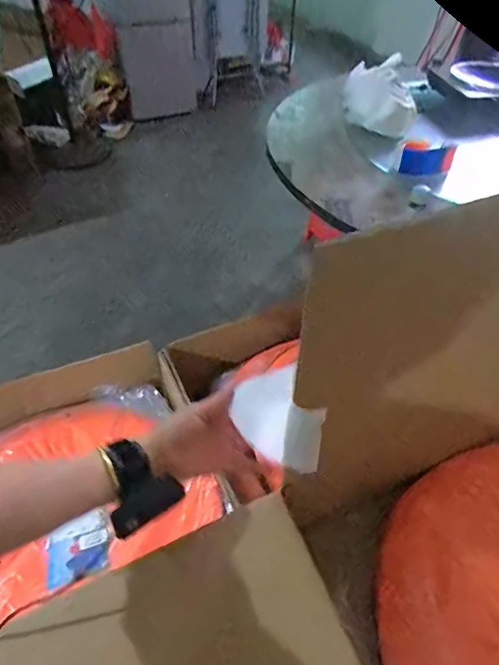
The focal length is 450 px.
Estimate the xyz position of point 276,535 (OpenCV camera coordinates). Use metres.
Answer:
(0.027, 0.202, 0.450)

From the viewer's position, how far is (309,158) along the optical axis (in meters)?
1.36

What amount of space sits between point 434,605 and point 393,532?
0.09m

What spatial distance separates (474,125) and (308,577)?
169.8cm

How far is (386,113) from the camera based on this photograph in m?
1.42

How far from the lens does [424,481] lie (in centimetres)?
65.6

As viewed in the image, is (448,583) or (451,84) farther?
(451,84)

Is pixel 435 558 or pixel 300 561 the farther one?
pixel 435 558

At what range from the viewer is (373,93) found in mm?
1413

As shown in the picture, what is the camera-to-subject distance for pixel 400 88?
1.42m

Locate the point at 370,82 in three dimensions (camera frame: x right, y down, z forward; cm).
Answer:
(37.6, -77.9, 141.0)

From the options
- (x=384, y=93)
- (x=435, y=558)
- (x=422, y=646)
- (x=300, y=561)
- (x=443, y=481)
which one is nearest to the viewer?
(x=300, y=561)

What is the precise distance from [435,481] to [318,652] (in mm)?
322

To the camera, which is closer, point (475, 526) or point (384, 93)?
point (475, 526)

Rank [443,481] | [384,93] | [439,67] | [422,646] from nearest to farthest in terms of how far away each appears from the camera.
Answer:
[422,646], [443,481], [384,93], [439,67]

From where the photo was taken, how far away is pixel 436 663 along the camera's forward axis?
19.91 inches

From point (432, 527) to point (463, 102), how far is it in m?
1.55

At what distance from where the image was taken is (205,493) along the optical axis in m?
0.90

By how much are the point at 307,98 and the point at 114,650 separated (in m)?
1.80

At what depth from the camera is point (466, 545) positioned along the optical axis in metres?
0.59

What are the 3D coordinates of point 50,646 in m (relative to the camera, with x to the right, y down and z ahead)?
(-0.218, 0.343, 0.494)

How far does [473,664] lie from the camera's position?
0.50 m

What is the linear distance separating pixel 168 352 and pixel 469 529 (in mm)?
768
